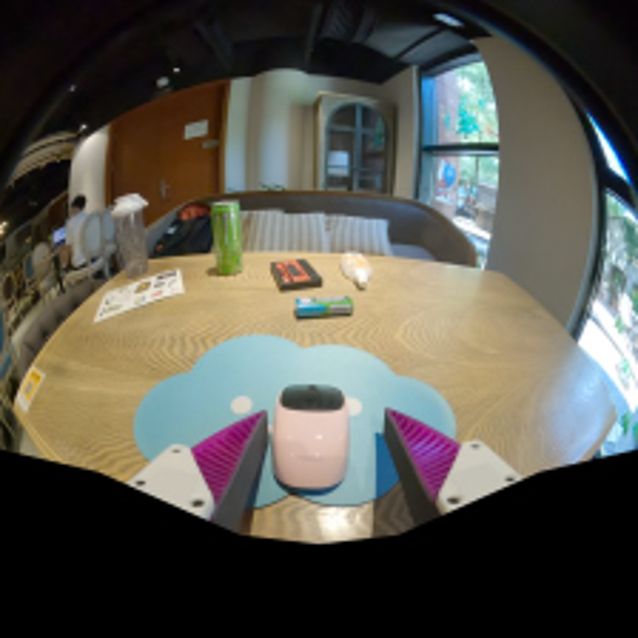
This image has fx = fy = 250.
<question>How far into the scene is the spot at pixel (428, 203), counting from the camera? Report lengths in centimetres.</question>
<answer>203.4 centimetres or so.</answer>
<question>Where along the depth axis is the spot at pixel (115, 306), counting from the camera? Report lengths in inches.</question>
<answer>Depth: 14.9 inches.</answer>
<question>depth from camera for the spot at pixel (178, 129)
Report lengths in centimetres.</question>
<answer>Maybe 200.3 centimetres.</answer>
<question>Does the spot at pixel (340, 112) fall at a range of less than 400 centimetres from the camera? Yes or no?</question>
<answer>yes</answer>
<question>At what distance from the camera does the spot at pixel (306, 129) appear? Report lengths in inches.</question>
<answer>Estimated at 87.8 inches.</answer>
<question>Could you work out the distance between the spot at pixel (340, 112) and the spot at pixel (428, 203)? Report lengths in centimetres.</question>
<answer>Around 132.0 centimetres.</answer>
